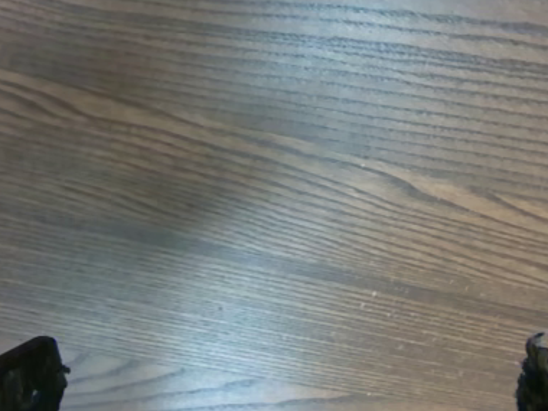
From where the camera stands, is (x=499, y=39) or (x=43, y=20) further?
(x=499, y=39)

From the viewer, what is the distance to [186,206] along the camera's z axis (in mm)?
278

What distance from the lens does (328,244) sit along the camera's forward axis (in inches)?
11.54

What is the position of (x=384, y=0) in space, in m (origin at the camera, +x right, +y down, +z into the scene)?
(0.060, -0.112, 0.252)

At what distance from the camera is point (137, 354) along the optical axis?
12.01 inches

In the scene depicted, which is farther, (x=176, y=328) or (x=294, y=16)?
(x=176, y=328)

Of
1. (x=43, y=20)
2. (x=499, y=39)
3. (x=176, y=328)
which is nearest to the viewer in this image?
(x=43, y=20)

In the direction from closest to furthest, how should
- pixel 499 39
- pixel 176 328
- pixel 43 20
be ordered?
pixel 43 20, pixel 499 39, pixel 176 328

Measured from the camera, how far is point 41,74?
9.82 inches

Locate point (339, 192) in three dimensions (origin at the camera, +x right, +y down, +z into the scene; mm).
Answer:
(40, -8, 283)

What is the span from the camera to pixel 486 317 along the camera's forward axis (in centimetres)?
32.1

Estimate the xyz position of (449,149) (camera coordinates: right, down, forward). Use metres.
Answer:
(0.107, -0.034, 0.281)

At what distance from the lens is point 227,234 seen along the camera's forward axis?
0.936ft

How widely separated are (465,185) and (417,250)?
2.01 inches

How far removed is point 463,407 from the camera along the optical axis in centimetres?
34.3

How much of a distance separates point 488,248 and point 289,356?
0.497 ft

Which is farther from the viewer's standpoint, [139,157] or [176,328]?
[176,328]

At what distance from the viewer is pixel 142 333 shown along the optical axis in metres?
0.301

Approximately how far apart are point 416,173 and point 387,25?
0.089m

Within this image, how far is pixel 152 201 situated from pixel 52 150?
0.059 meters

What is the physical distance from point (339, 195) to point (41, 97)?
174mm

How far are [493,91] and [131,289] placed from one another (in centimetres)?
24.9

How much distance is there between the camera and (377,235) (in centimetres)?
29.4
